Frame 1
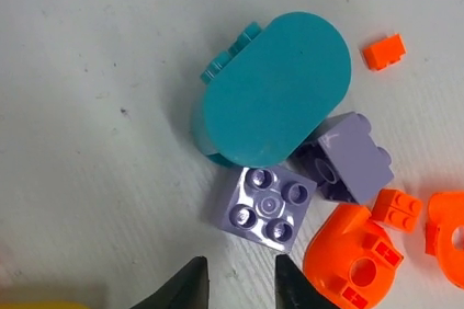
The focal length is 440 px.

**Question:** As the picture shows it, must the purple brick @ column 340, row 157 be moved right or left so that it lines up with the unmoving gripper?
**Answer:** left

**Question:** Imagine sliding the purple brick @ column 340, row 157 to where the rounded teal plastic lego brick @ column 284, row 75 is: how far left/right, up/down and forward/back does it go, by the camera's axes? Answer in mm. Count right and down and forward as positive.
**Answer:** -22, -28, -10

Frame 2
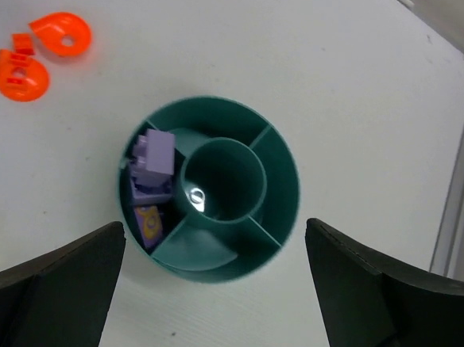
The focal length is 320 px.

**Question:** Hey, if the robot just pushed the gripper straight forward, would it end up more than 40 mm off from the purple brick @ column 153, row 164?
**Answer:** Yes.

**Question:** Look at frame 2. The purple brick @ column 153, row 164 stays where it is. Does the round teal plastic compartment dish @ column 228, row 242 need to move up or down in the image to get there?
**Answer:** up

